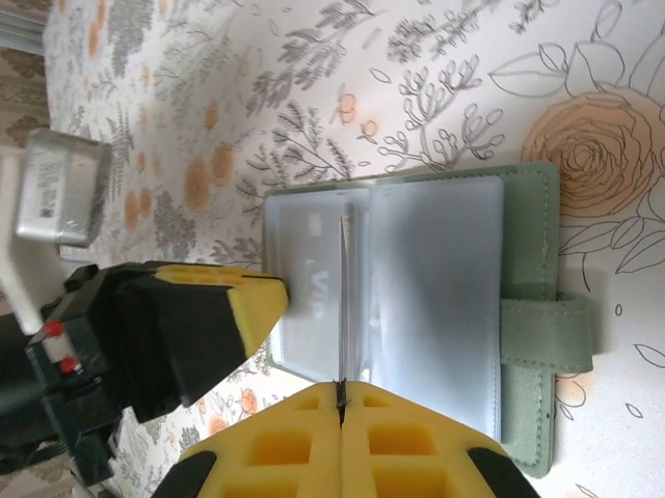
The 3D distance between the surface at (250,27) and the surface at (482,230) comes to 0.20m.
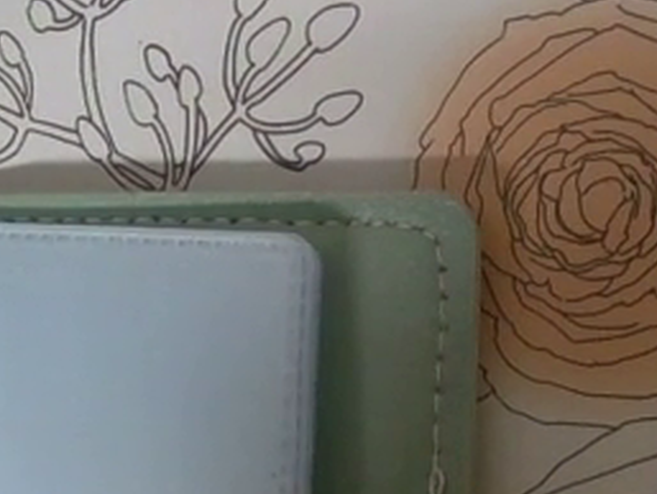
The 3D distance between the surface at (310,377) and the surface at (614,262) comes to 0.03m.
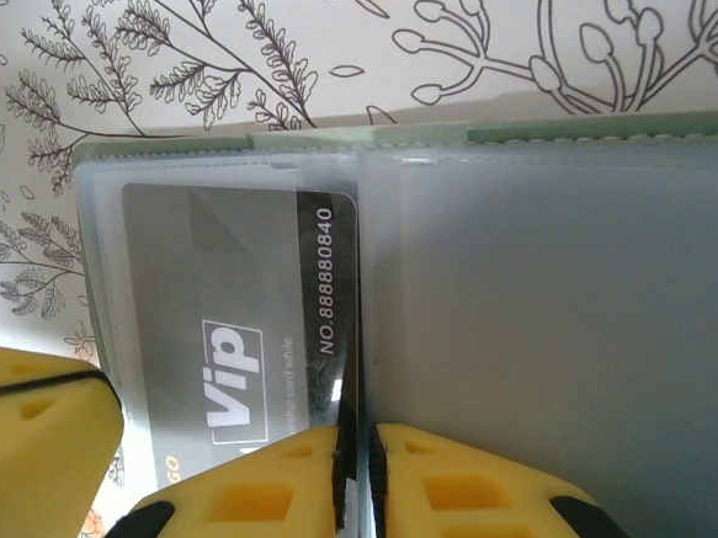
The 3D distance between the surface at (62,404) and the surface at (574,67) comes to 0.10m.
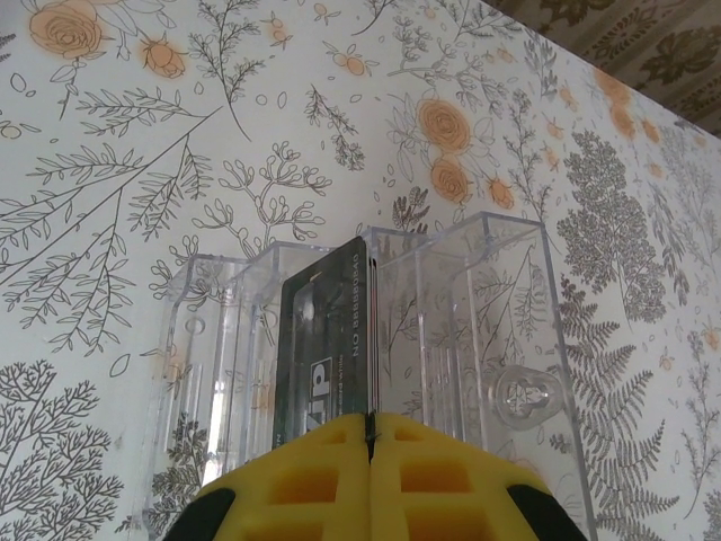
The 3D distance between the surface at (166,244) and the surface at (371,486) comes to 0.15m.
